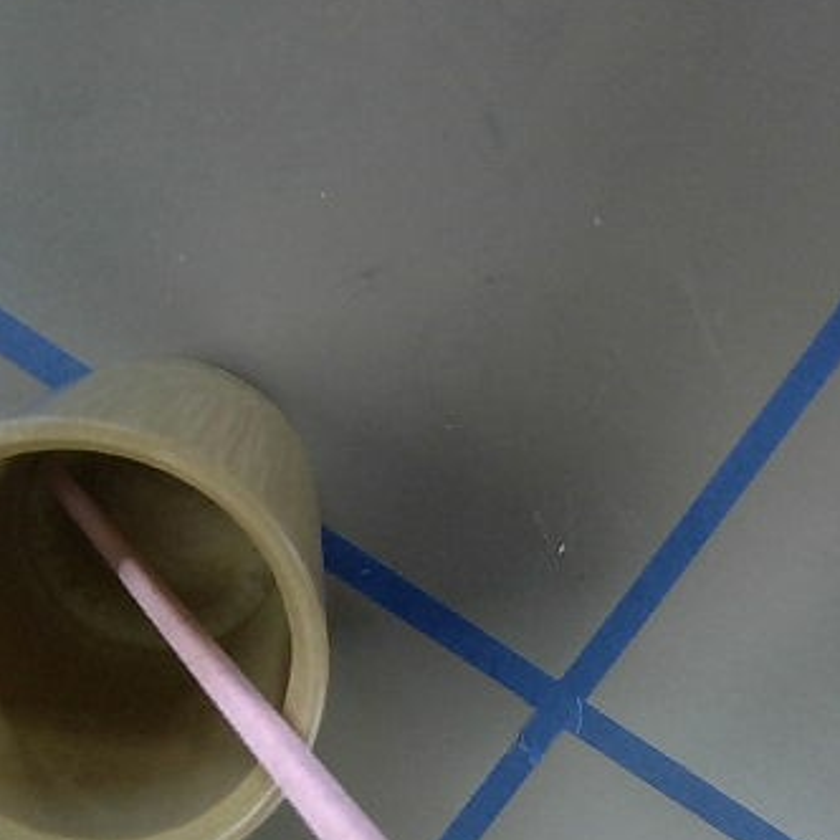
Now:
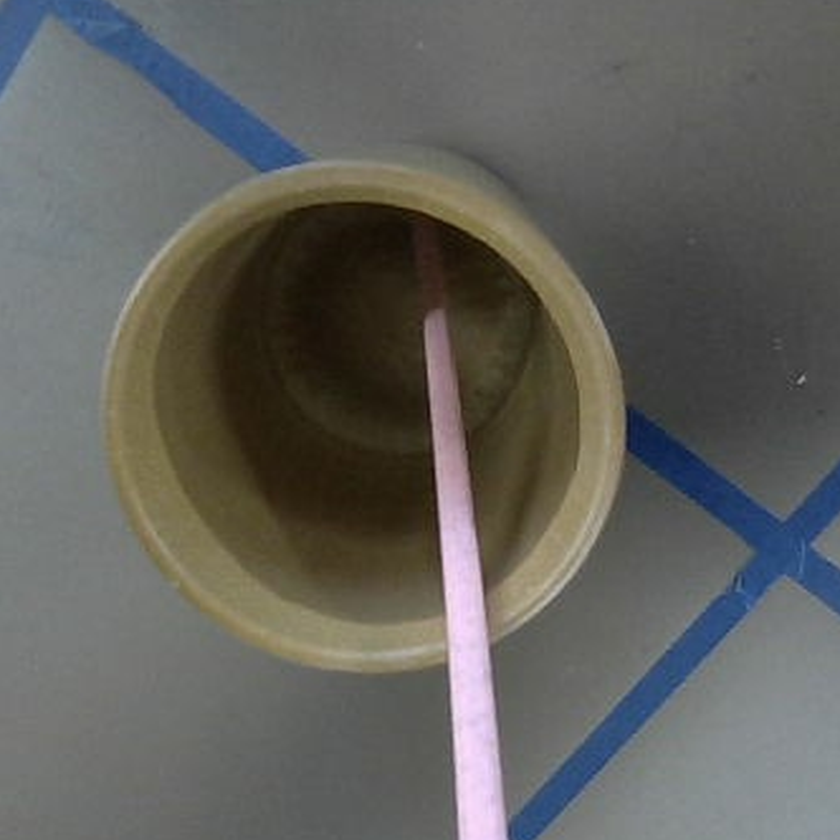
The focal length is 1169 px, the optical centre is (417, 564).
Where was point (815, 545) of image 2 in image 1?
[590, 700]
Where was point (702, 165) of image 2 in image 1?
[452, 359]
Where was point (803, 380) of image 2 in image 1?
[563, 549]
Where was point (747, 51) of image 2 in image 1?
[483, 257]
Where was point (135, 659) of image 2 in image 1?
out of view
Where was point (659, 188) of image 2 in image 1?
[414, 380]
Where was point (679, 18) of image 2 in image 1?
[419, 230]
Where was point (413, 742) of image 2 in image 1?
out of view
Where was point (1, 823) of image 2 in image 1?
out of view
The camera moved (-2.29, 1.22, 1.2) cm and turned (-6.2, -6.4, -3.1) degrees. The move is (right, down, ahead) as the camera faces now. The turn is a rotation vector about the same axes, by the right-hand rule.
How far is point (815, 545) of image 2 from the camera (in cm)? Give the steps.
Same point in image 1: (590, 700)
Lens distortion: small
Without the rotation = (590, 700) rotated by (6.2, 6.4, 3.1) degrees = (720, 587)
Shift in x = 720 − 815 = -95 px
Pixels from centre = 720 − 417 = 303 px
Depth = (focal length × move right − pixels from centre × move ahead) ÷ shift = (1169 × (-2.29) − 303 × 1.2) ÷ (-95) = (-2677.01 − 363.6) ÷ (-95) = -3040.61 ÷ (-95) = 32.0 cm
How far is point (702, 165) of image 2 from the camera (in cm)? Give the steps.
Same point in image 1: (452, 359)
Lens distortion: small
Without the rotation = (452, 359) rotated by (6.2, 6.4, 3.1) degrees = (601, 229)
Shift in x = 601 − 702 = -101 px
Pixels from centre = 601 − 417 = 184 px
Depth = (focal length × move right − pixels from centre × move ahead) ÷ shift = (1169 × (-2.29) − 184 × 1.2) ÷ (-101) = (-2677.01 − 220.8) ÷ (-101) = -2897.81 ÷ (-101) = 28.7 cm
